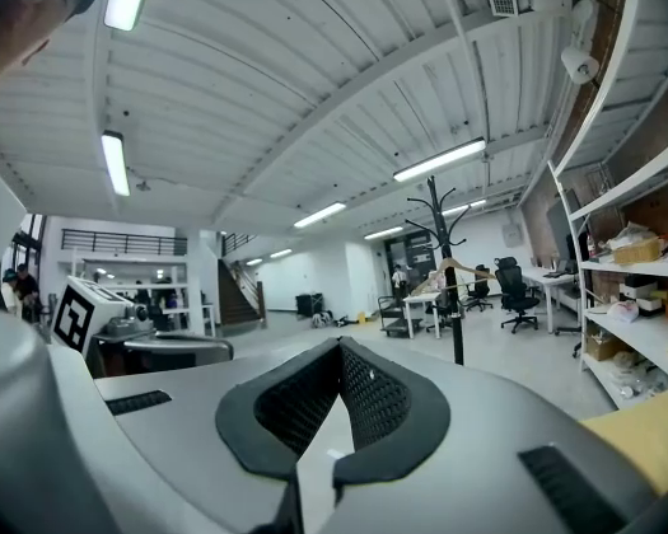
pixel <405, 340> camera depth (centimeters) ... 339
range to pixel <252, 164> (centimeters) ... 228
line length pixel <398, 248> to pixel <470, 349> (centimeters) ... 393
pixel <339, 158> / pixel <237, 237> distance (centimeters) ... 493
